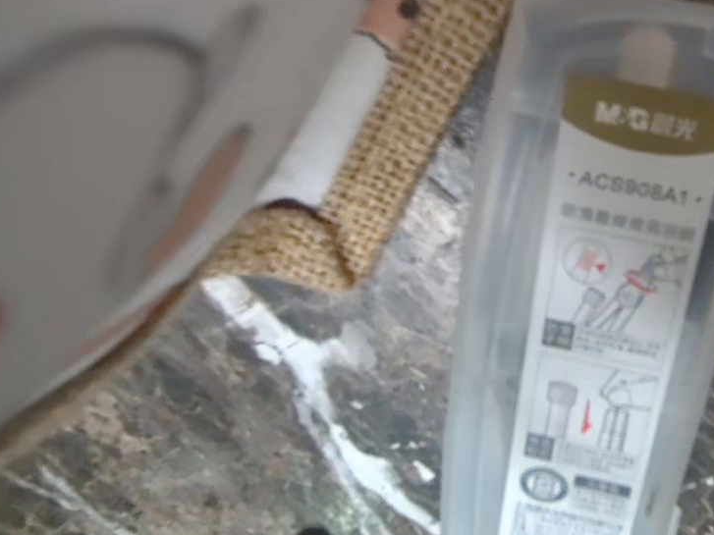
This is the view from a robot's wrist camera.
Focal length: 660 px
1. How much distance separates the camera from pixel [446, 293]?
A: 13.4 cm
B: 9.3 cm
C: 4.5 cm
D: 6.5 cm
A
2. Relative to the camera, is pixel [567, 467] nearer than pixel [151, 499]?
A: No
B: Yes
B
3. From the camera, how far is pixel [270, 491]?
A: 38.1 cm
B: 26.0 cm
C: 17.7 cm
C
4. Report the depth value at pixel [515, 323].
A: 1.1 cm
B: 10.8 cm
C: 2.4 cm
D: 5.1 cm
B
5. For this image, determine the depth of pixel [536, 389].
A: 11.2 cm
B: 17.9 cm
A
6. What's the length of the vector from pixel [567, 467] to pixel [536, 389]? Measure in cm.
1.6 cm
